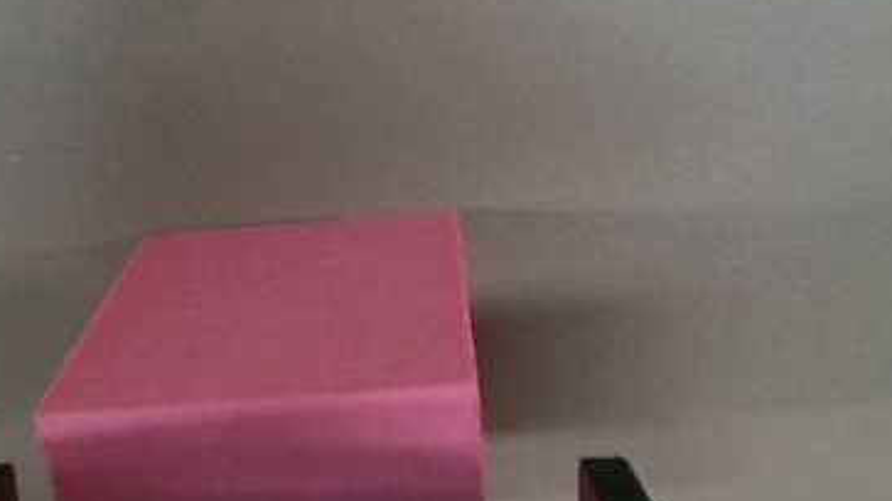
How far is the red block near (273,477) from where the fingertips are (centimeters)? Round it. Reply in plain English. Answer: Measured from the fingertips, the red block near (273,477) is 5cm away.
